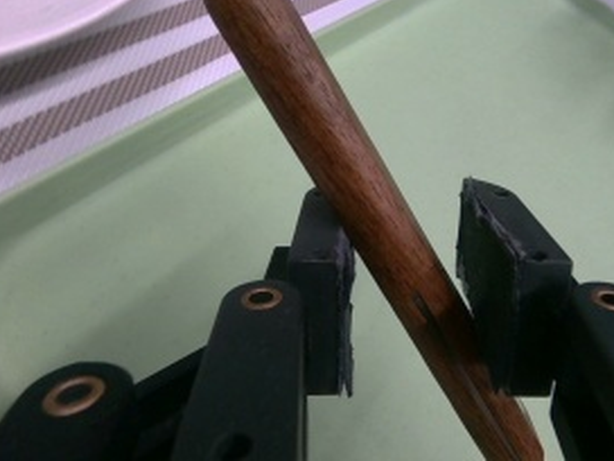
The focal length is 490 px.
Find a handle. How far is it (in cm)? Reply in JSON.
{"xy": [249, 3], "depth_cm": 7.6}
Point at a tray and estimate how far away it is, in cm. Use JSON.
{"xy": [511, 89], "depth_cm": 25.5}
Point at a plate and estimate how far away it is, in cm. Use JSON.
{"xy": [23, 1], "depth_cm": 14.6}
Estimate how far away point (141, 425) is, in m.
0.061
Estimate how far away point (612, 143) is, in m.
0.261
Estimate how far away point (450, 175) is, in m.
0.205
